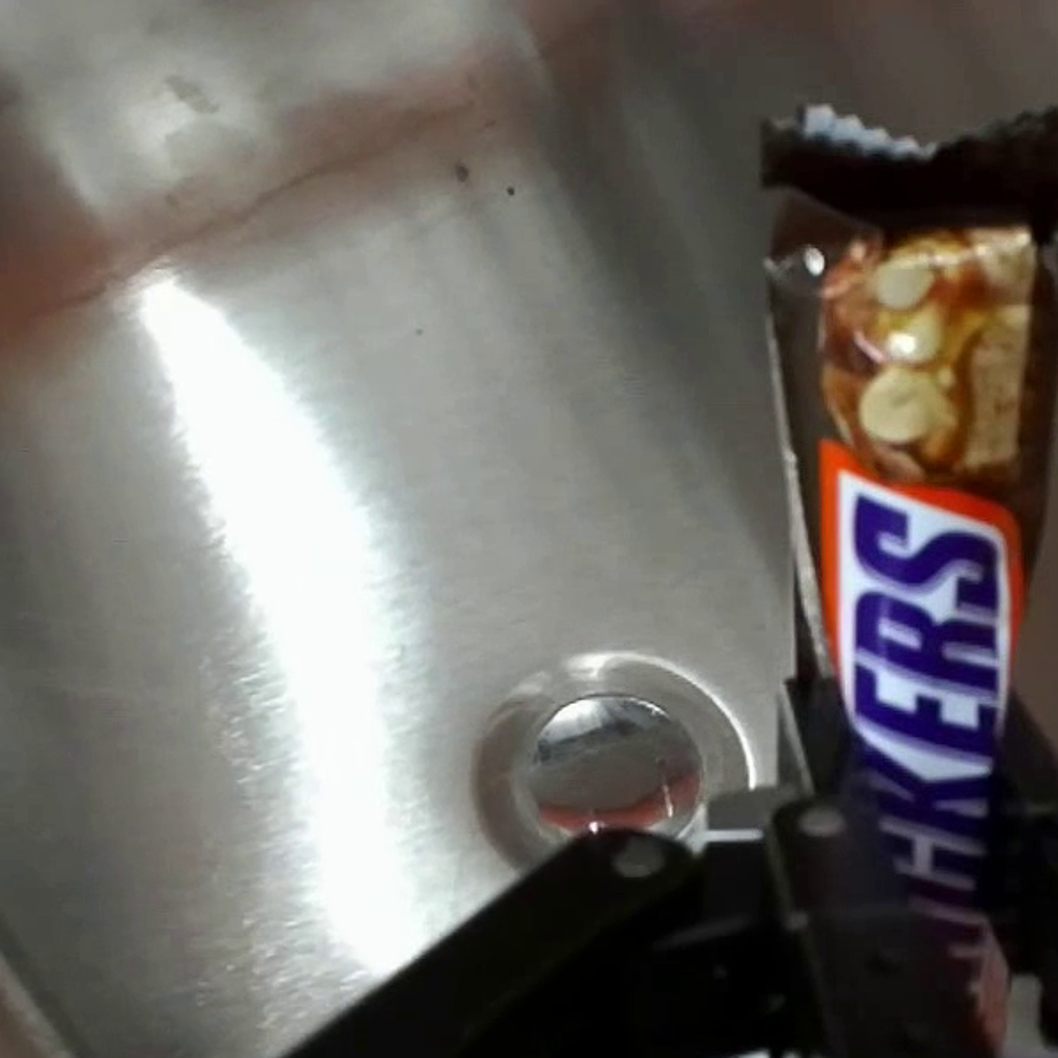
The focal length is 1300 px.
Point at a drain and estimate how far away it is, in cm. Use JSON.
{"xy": [612, 764], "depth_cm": 30.7}
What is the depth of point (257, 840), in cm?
31.9
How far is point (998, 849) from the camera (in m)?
0.142
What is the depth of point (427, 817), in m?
0.316
